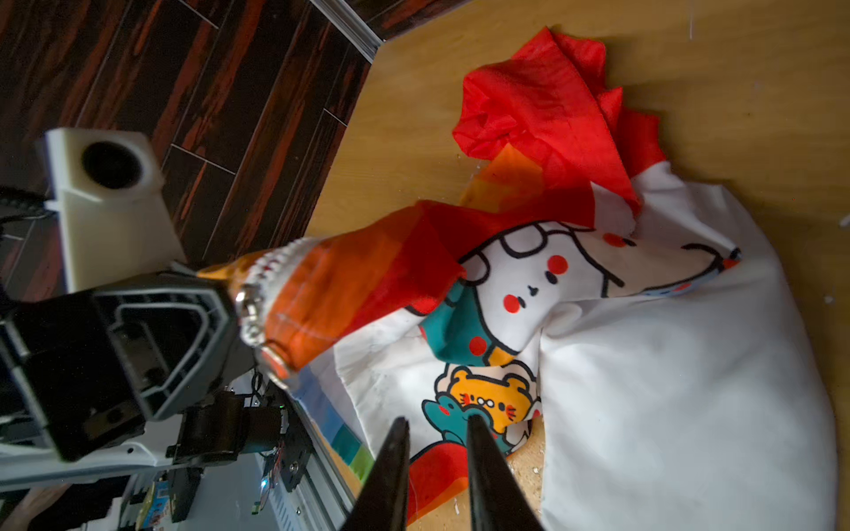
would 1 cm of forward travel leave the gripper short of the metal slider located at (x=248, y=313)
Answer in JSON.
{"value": true}
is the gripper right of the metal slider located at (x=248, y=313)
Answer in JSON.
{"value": true}
